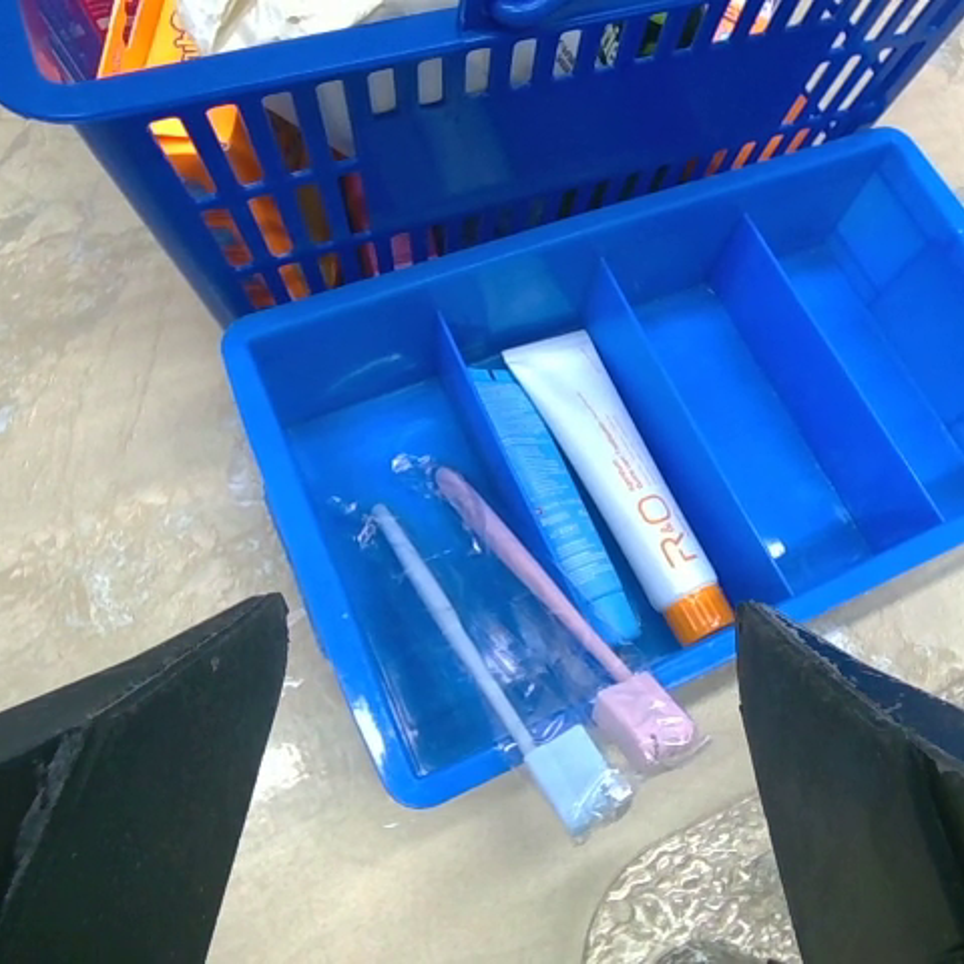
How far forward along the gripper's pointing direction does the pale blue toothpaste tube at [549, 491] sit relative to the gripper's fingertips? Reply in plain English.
Measured along the approach axis, the fingertips are short of the pale blue toothpaste tube at [549, 491] by 15.9 centimetres.
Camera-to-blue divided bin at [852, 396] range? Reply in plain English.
From where the picture was taken, the blue divided bin at [852, 396] is about 36.4 centimetres away.
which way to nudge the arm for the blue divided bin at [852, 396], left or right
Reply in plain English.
The blue divided bin at [852, 396] lies to the gripper's right.
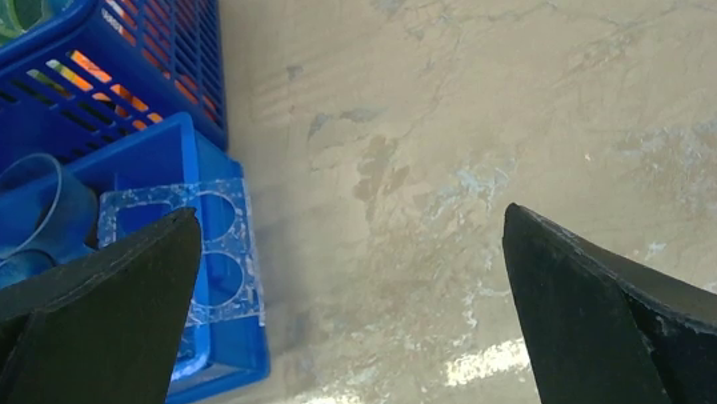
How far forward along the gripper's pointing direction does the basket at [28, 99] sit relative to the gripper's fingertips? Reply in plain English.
Measured along the approach axis, the fingertips are short of the basket at [28, 99] by 17.7 centimetres.
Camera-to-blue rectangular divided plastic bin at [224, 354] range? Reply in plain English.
From where the picture was taken, the blue rectangular divided plastic bin at [224, 354] is about 33.1 centimetres away.
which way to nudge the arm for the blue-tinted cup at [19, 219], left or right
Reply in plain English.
The blue-tinted cup at [19, 219] lies to the gripper's left.
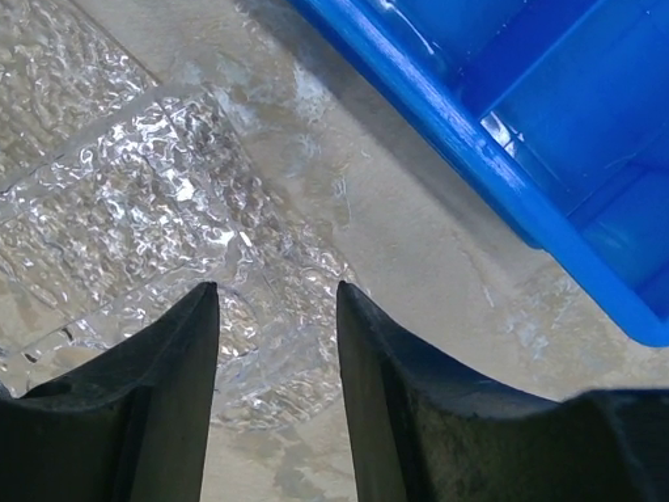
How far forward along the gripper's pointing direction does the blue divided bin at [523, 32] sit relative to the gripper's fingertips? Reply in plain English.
Measured along the approach axis, the fingertips are short of the blue divided bin at [523, 32] by 8.9 centimetres.
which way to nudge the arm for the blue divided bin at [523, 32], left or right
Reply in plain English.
The blue divided bin at [523, 32] lies to the gripper's right.
